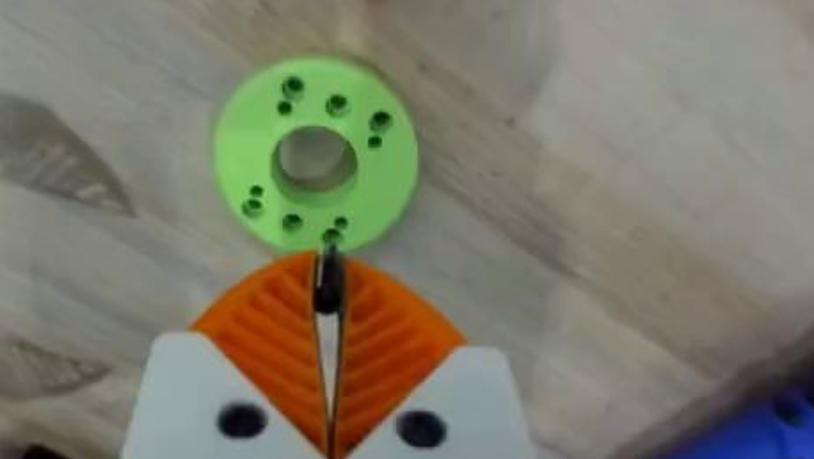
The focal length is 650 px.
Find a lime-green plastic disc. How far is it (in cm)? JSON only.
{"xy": [313, 91], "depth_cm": 26.2}
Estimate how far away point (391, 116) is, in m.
0.269
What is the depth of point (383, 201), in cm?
28.7
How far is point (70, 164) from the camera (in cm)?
30.4
